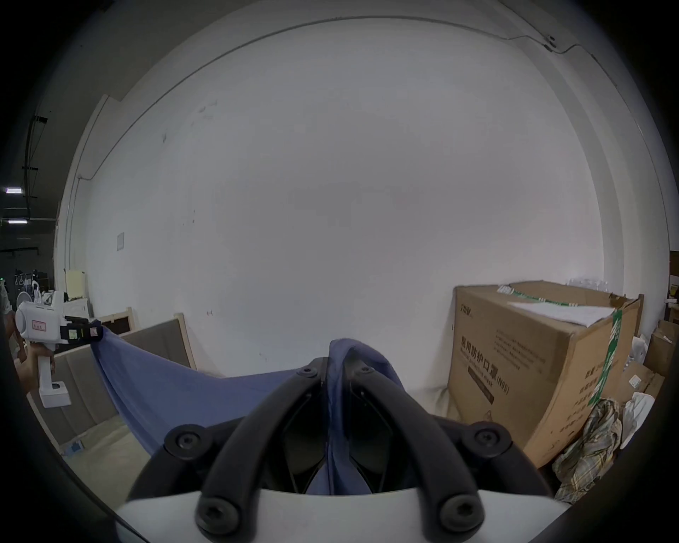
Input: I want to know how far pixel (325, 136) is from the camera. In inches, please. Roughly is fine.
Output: 25 in
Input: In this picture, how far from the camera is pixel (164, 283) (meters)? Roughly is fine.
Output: 0.83 m
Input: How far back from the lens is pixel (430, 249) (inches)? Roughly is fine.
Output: 25 in
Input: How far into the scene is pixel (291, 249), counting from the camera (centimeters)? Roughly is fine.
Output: 70 cm
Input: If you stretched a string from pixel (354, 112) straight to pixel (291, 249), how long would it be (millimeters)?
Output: 579 mm
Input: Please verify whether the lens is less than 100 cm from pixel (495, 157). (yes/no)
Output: yes
